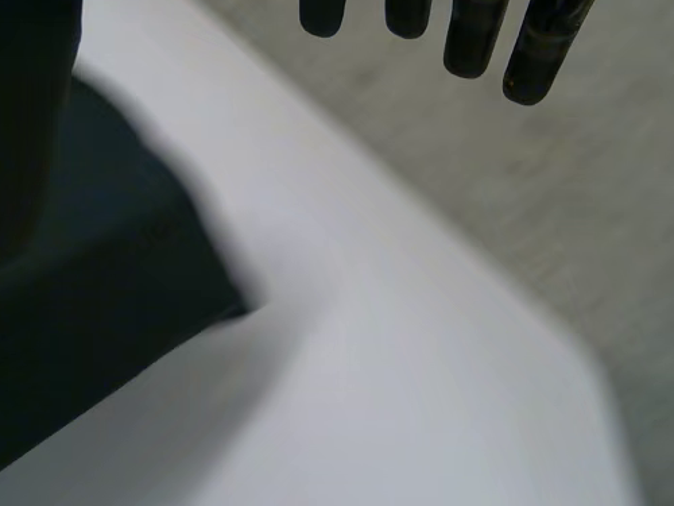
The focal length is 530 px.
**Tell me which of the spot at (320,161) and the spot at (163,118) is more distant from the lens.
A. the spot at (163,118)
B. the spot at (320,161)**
B

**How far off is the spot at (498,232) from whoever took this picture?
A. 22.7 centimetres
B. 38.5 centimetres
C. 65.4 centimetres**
C

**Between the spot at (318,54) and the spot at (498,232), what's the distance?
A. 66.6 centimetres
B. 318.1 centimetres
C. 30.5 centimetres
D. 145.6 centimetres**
C

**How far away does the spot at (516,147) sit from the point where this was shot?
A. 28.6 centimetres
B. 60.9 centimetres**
B

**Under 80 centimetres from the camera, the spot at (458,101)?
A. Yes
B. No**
A

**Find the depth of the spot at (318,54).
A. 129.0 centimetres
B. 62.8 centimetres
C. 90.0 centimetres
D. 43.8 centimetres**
B

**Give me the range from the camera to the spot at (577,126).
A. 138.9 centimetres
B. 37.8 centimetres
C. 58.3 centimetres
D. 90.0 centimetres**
C

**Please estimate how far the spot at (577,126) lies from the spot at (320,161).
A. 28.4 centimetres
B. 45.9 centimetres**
A

